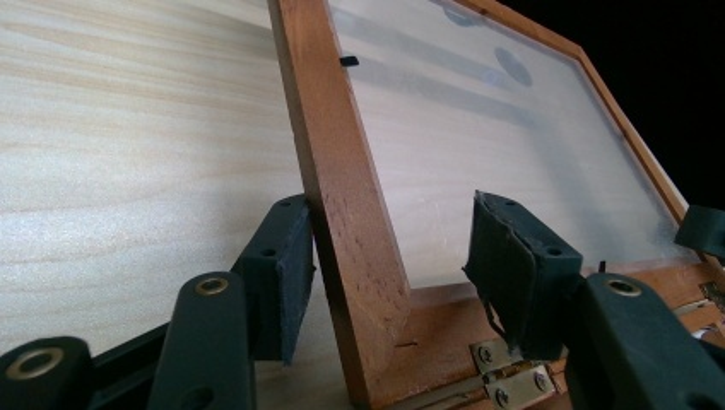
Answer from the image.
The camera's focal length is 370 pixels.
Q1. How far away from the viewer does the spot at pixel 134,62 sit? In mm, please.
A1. 140 mm.

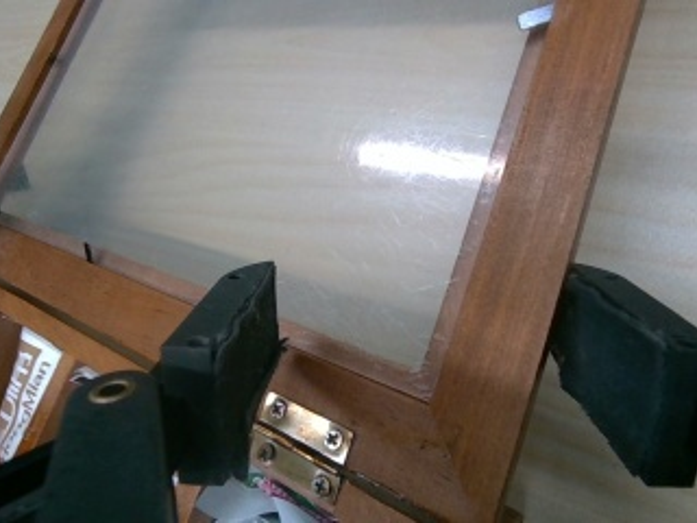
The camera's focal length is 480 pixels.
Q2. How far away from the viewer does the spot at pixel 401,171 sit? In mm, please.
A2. 175 mm.

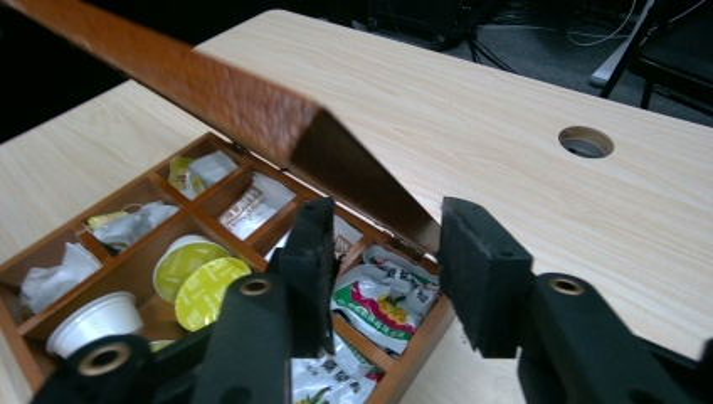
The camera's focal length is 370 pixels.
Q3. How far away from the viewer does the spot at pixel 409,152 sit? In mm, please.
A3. 370 mm.

